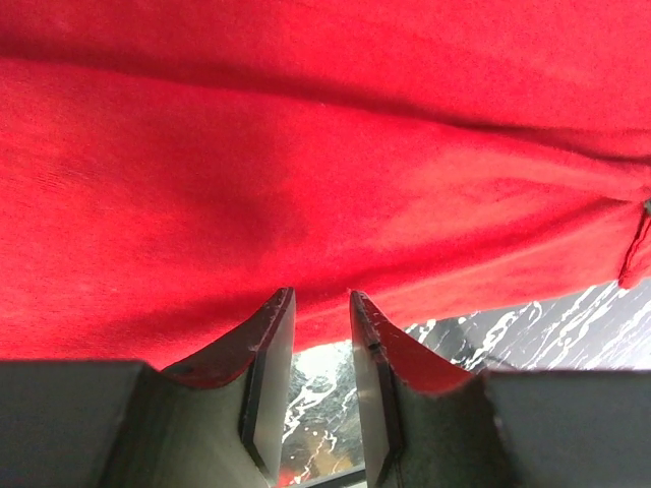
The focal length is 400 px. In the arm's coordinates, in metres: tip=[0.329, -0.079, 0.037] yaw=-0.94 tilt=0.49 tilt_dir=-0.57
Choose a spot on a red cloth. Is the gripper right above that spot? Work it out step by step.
Red cloth: pixel (439, 158)
Spot straight below the gripper: (299, 263)
Gap right in the image ~ 0.057 m
Gap up in the image ~ 0.040 m
Image right, in the arm's axes = (cos(yaw), sin(yaw)) = (cos(-0.94), sin(-0.94)) = (0.590, -0.808)
Image up, in the arm's axes = (-sin(yaw), cos(yaw)) = (0.808, 0.590)
Move = gap right * image right + gap up * image up = 0.057 * (0.590, -0.808) + 0.040 * (0.808, 0.590) = (0.066, -0.022) m
New position = tip + move = (0.329, -0.079) + (0.066, -0.022) = (0.395, -0.101) m
Length of the move = sqrt(0.066**2 + (-0.022)**2) = 0.070 m
Lined up (within 0.02 m)? 0.070 >= 0.02, so no
